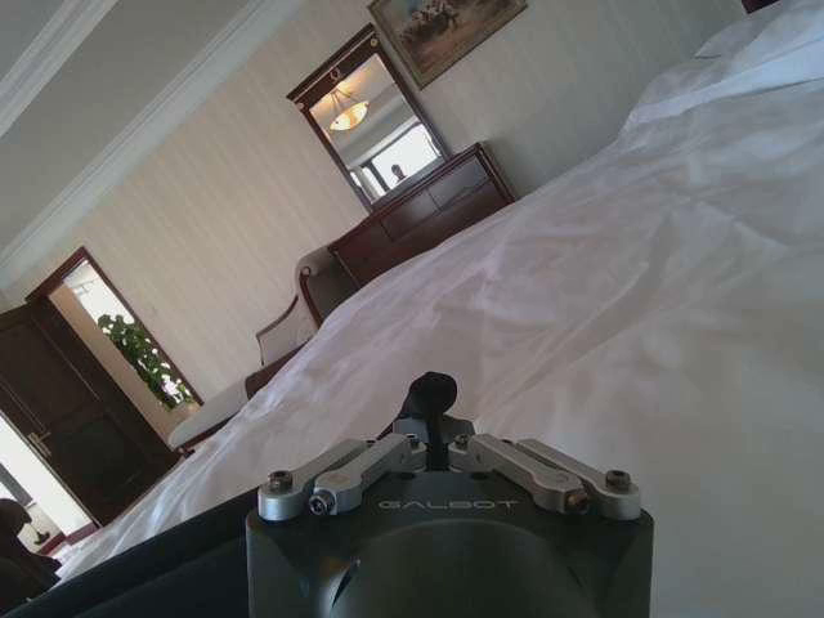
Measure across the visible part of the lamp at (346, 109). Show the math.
Physical span ≈ 23.2 cm
Opposite edges: (334, 109), (367, 109)
Span in the image = 367 - 334 = 33 px
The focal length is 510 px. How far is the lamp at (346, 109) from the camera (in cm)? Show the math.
Depth = focal length * physical span / span in the image = 510 * 23.2 / 33 = 358.5 cm
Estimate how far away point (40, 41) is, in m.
2.656
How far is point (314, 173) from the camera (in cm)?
364.5
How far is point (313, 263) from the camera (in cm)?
311.9
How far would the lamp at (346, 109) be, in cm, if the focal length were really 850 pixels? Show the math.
Depth = focal length * physical span / span in the image = 850 * 23.2 / 33 = 597.6 cm
